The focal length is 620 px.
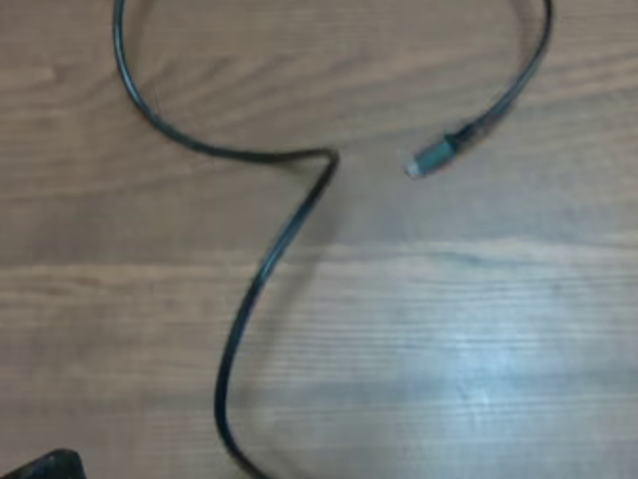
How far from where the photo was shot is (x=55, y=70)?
1.292 ft

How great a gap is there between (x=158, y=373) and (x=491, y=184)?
0.670ft

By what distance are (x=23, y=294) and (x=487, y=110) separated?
0.901ft

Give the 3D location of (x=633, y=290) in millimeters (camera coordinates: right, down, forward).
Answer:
(167, 27, 308)

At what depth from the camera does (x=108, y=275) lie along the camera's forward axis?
1.134 ft

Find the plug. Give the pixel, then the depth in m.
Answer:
(425,163), 0.341 m

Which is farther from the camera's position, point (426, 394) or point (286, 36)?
point (286, 36)

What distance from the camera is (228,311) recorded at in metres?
0.331

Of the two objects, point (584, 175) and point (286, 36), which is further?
point (286, 36)

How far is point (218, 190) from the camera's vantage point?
355 mm

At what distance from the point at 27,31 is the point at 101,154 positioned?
10.1 cm

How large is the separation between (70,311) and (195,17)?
190 millimetres

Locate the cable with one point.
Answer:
(224, 377)

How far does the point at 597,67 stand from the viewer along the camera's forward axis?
1.162 ft

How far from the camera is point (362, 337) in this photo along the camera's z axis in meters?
0.317

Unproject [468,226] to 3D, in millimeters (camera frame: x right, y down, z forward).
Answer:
(82, -7, 331)

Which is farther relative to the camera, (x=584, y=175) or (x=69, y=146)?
(x=69, y=146)

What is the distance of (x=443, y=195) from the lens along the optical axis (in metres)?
0.338

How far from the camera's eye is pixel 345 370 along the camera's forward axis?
12.32 inches
